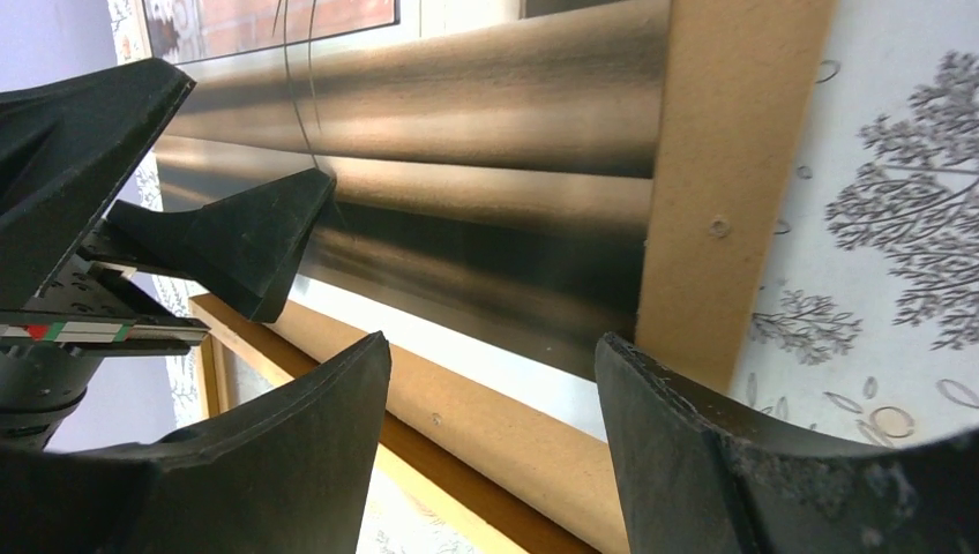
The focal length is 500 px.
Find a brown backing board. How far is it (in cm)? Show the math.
Position in the image: (746, 45)
Opposite edges: (654, 162), (781, 197)
Size in pixels = √((781 − 654)² + (197 − 162)²) = 132 px
Actual size ≈ 3.2 cm
Distance = focal length × actual size ÷ size in pixels = 500 × 3.2 ÷ 132 = 12.1 cm
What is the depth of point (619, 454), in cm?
12.2
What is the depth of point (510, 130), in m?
0.16
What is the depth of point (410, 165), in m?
0.20
